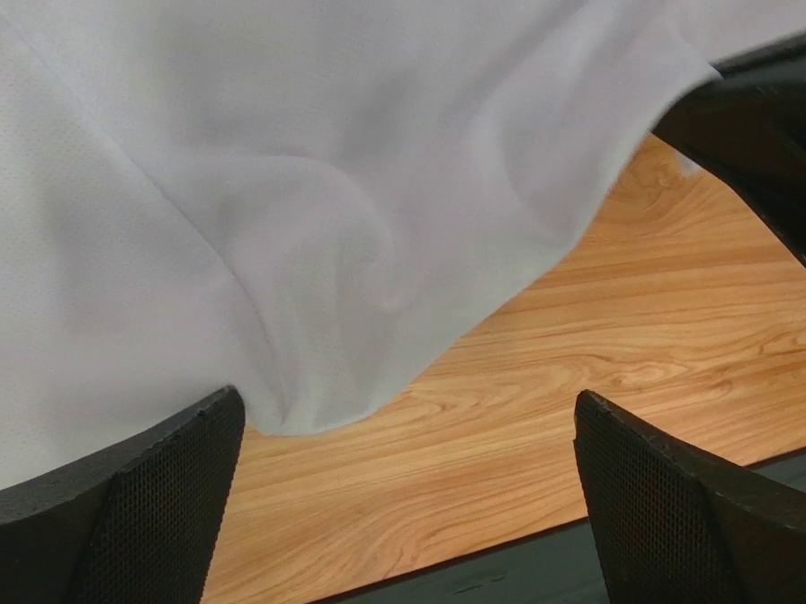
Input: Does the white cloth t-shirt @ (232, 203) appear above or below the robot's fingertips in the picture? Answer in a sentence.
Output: The white cloth t-shirt @ (232, 203) appears above the robot's fingertips in the picture.
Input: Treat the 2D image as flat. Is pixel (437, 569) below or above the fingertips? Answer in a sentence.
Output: In the 2D image, pixel (437, 569) is below the fingertips.
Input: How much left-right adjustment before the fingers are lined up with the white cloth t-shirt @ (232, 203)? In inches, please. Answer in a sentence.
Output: The TCP must translate sideways to align with the white cloth t-shirt @ (232, 203), by 2.1 inches to the left.
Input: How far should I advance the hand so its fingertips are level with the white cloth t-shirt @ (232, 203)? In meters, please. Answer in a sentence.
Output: Counting only the direction the gripper points, the white cloth t-shirt @ (232, 203) is ahead of the jaw tips by 0.062 meters.
